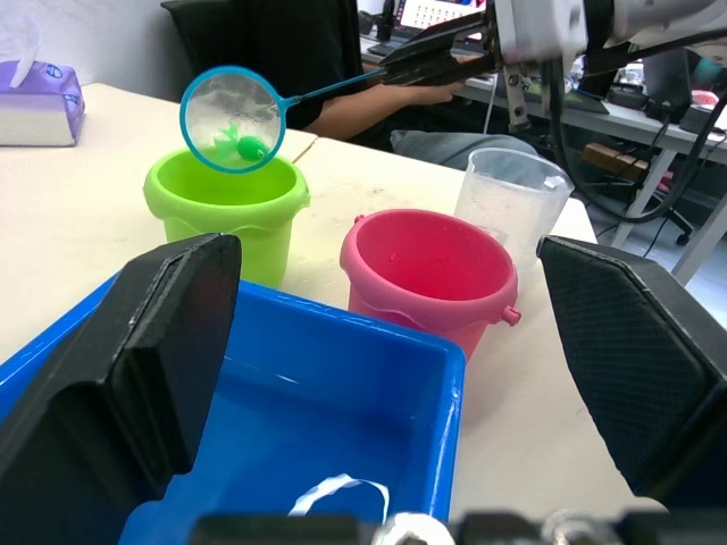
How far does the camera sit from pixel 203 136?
313 millimetres

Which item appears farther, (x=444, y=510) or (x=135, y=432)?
(x=444, y=510)

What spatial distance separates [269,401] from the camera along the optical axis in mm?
262

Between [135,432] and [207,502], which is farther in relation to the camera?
[207,502]

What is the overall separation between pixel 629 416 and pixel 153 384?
0.071 m

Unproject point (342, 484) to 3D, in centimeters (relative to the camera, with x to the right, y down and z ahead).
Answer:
(-0.9, 10.9, 22.8)

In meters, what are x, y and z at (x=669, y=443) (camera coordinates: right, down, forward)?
(0.043, 0.024, 0.062)

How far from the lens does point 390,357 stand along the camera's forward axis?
0.237 meters

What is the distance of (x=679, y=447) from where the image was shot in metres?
0.061

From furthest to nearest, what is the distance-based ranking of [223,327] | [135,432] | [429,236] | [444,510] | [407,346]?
[429,236], [407,346], [444,510], [223,327], [135,432]

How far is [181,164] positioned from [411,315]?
0.698ft

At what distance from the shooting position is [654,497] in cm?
6.7

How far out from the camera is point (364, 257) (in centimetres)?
30.7

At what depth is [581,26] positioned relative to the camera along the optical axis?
0.242 meters

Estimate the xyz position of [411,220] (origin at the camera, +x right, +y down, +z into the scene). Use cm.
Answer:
(3.7, -3.7, 32.2)

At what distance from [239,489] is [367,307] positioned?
0.115 m

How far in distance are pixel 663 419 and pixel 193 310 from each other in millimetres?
71

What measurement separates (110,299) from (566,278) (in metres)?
0.081

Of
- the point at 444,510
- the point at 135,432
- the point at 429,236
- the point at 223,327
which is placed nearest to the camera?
the point at 135,432

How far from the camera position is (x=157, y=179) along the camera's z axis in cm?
30.4

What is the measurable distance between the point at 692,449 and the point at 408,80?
0.295 meters

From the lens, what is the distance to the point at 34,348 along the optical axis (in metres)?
0.189

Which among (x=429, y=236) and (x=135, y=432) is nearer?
(x=135, y=432)
